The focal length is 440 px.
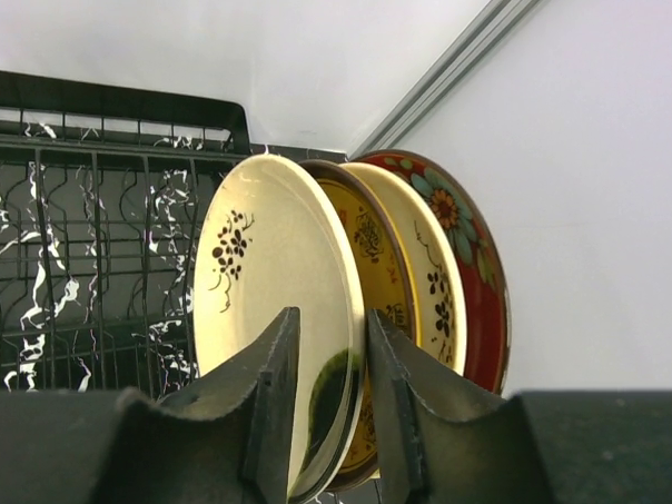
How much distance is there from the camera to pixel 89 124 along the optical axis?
46.2cm

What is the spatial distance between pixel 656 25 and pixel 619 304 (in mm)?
218

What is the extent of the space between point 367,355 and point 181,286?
364mm

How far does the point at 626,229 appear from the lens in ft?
1.152

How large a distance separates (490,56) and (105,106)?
1.320 ft

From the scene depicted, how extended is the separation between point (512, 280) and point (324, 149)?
316 millimetres

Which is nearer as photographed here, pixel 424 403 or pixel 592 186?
pixel 424 403

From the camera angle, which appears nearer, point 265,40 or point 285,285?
point 285,285

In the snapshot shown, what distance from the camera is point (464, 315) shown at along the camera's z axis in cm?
15.9

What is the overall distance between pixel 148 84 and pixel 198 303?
301mm

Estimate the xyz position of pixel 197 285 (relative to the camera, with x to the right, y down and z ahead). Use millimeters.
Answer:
(-75, 18, 236)

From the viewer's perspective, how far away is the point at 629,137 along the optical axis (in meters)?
0.348

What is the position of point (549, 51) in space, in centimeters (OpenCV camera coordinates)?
(19.7, -18.5, 40.3)

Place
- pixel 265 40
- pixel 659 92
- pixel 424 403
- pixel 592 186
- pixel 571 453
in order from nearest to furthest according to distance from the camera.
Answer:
1. pixel 571 453
2. pixel 424 403
3. pixel 659 92
4. pixel 592 186
5. pixel 265 40

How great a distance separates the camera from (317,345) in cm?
17.9

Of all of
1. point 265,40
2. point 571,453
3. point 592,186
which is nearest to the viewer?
point 571,453

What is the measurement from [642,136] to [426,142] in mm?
246

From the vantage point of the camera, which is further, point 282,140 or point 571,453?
point 282,140

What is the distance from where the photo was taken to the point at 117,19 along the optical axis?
36.4cm

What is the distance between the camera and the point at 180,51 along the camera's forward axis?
0.409m

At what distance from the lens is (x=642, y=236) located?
342 millimetres

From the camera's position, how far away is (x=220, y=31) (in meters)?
0.398

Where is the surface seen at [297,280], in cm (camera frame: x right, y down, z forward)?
(-1.7, 1.3, 19.7)
